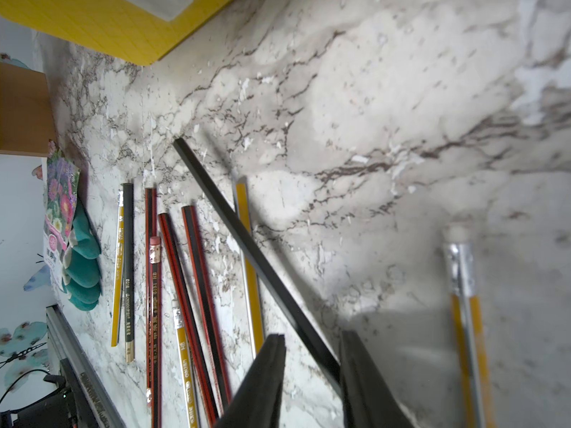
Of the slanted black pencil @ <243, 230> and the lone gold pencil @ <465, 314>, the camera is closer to the lone gold pencil.
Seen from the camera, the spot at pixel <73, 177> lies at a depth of 0.317 m.
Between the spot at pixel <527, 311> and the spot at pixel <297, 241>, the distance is 0.080 m.
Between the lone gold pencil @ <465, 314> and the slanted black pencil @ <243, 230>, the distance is 0.094 m.
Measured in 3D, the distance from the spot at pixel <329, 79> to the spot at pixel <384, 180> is 0.044 m.
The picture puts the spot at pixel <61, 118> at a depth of 0.386 m.
